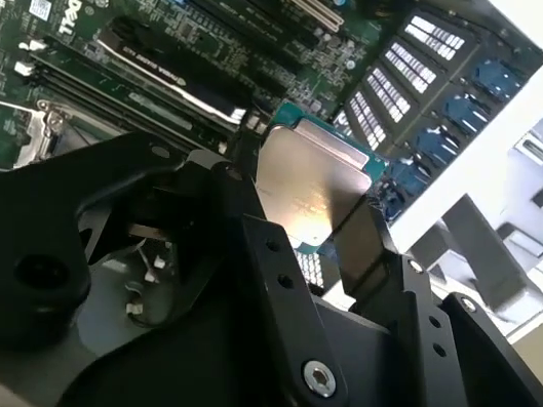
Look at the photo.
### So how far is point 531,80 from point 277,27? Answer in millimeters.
179 millimeters

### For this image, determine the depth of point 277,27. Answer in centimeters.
28.1 centimeters

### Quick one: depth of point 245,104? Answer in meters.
0.256 meters

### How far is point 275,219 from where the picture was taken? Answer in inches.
6.0 inches

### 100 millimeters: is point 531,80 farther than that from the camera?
Yes

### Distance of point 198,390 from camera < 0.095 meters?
Yes

